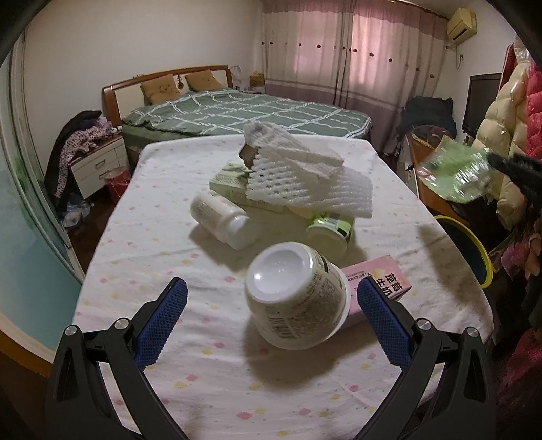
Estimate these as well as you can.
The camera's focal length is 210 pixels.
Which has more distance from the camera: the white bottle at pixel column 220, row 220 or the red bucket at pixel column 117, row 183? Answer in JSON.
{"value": "red bucket"}
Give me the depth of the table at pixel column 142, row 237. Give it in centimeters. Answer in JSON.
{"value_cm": 25.6}
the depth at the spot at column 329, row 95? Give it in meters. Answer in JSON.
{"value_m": 2.575}
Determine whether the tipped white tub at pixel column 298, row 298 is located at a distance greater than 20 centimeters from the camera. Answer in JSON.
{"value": false}
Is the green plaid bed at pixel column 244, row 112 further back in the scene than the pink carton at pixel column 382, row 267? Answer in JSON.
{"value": true}
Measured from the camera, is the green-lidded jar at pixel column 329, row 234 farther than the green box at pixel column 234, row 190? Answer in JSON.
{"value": false}
